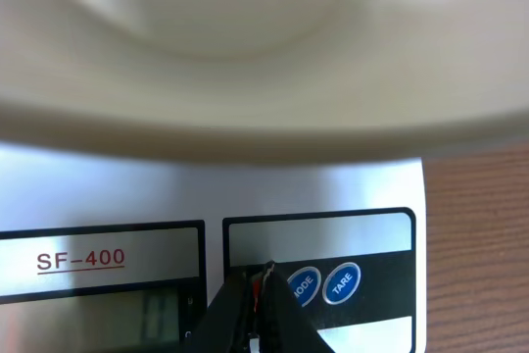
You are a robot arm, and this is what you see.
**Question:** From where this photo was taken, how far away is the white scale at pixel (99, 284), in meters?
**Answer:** ~0.09 m.

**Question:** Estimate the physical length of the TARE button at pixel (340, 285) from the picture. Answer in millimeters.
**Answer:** ~15 mm.

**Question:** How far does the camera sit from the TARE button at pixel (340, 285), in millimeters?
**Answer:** ~106 mm.

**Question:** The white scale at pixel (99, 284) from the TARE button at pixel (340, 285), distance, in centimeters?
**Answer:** ~7 cm.

